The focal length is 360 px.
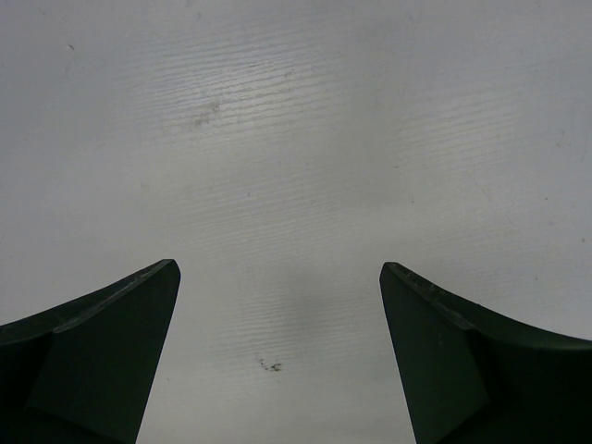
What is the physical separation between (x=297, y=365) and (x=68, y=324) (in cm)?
21.4

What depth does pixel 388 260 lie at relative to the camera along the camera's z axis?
0.835ft

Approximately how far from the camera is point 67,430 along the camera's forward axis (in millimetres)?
80

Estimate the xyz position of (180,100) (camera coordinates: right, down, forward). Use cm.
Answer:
(-7.7, -8.7, 24.7)

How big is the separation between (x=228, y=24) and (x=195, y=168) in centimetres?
9.8

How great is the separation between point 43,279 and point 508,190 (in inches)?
13.51

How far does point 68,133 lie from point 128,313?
0.680 ft

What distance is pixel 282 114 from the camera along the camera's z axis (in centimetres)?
24.4

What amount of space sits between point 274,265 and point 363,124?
11.5cm

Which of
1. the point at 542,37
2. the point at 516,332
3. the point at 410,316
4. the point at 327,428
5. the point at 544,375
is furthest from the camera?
the point at 327,428

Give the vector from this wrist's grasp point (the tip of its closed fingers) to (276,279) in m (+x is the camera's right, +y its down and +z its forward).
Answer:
(-0.006, 0.021, 0.112)

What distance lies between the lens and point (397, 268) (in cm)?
13.4

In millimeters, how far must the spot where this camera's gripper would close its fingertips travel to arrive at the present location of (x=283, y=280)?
114

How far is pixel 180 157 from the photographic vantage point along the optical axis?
0.829ft

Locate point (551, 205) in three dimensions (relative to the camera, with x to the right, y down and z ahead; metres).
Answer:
(0.175, -0.015, 0.242)

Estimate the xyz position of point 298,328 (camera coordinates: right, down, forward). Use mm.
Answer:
(4, 75, 266)

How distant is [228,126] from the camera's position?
24.7 centimetres

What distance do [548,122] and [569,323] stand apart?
5.54 inches

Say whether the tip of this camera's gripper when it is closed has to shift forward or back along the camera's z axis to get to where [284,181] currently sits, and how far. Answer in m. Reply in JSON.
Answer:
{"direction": "forward", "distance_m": 0.101}

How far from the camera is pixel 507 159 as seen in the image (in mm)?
239

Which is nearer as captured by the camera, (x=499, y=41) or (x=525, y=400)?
(x=525, y=400)

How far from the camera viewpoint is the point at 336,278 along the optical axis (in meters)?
0.259

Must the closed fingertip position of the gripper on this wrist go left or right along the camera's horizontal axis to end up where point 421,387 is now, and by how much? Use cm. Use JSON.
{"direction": "right", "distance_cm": 4.3}

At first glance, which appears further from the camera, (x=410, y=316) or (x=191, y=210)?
(x=191, y=210)

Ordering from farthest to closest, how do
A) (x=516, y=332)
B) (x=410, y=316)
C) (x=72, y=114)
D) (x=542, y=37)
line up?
(x=72, y=114)
(x=542, y=37)
(x=410, y=316)
(x=516, y=332)

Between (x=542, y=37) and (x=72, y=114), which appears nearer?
(x=542, y=37)

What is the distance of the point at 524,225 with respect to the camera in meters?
0.245
